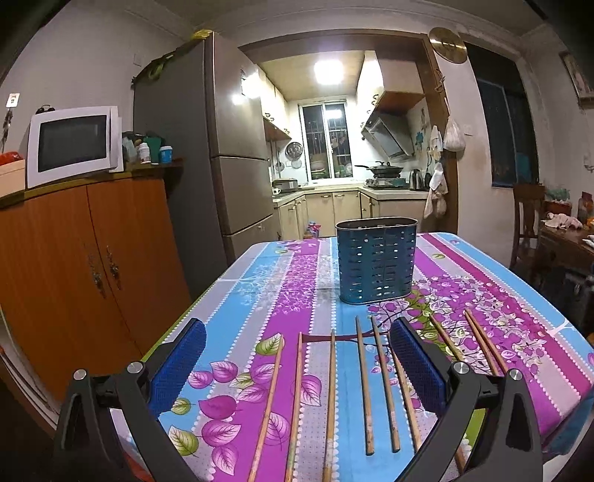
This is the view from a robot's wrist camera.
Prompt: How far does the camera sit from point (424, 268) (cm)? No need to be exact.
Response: ~50 centimeters

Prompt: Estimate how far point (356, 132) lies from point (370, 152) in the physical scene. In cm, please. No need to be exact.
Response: ~42 centimeters

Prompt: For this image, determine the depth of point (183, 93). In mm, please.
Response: ~803 millimeters

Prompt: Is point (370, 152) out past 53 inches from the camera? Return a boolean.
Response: true

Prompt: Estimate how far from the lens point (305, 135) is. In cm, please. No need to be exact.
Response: ~344 centimeters

